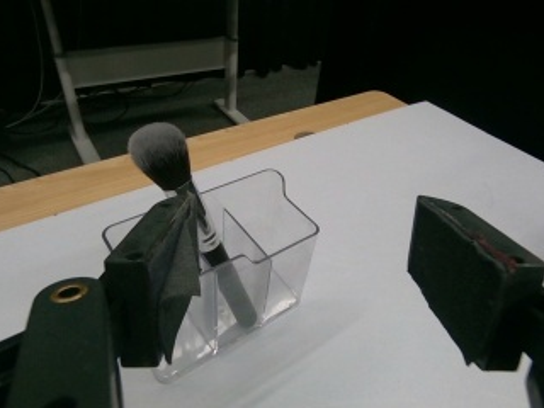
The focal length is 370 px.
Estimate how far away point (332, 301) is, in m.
0.315
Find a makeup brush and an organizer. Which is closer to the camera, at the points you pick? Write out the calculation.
Makeup brush: at (157, 141), depth ~ 20.2 cm
Organizer: at (267, 232), depth ~ 30.2 cm
Comparison: 20.2 < 30.2
Closer: makeup brush
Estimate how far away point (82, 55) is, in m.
1.444
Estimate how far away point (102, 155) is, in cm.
158.8
